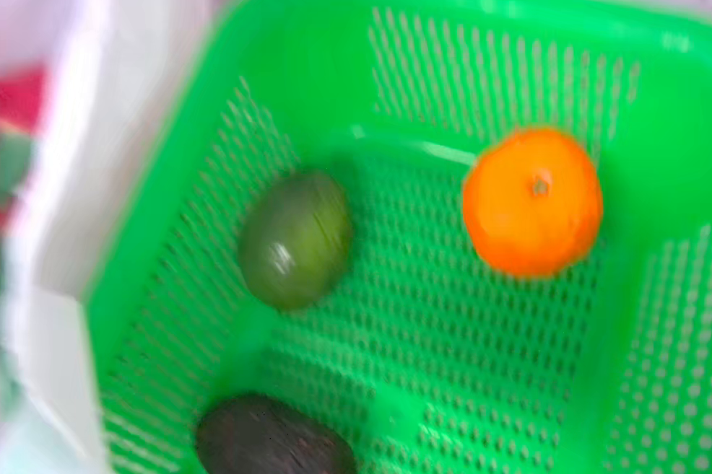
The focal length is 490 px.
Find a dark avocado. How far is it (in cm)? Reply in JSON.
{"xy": [276, 447], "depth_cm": 22.1}
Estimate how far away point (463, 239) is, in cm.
28.4
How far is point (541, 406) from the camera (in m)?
0.25
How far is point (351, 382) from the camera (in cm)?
27.1
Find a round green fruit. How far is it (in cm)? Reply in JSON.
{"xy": [296, 239], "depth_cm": 24.2}
